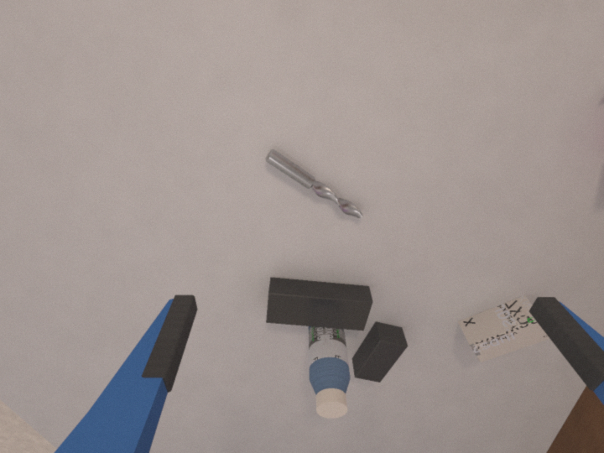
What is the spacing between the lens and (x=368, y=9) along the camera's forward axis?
0.226 meters

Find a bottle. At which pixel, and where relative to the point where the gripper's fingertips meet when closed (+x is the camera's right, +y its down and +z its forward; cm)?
(329, 370), offset (0.6, 12.0, 22.1)

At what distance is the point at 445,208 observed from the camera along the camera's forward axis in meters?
0.312

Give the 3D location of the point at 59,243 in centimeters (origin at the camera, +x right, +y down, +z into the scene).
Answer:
(-25.3, 1.8, 33.7)

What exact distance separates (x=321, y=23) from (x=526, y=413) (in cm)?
62.3

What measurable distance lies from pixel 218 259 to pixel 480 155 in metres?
0.272

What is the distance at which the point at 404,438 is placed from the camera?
0.558 meters

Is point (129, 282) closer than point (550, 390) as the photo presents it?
Yes

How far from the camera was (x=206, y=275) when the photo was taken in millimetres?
360

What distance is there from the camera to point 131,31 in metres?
0.234

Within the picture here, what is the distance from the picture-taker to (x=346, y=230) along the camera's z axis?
326mm

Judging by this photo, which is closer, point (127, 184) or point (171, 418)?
point (127, 184)

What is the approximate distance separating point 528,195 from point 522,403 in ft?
1.246

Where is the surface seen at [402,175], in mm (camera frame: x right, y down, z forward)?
(91, -46, 294)

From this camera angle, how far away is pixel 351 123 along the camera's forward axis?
269mm

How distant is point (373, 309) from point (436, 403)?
0.780 feet

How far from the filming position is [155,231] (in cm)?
32.9

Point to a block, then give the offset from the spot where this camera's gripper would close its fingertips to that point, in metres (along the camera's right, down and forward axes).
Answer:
(318, 304), offset (-0.003, 0.058, 0.242)

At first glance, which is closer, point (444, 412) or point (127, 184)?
point (127, 184)
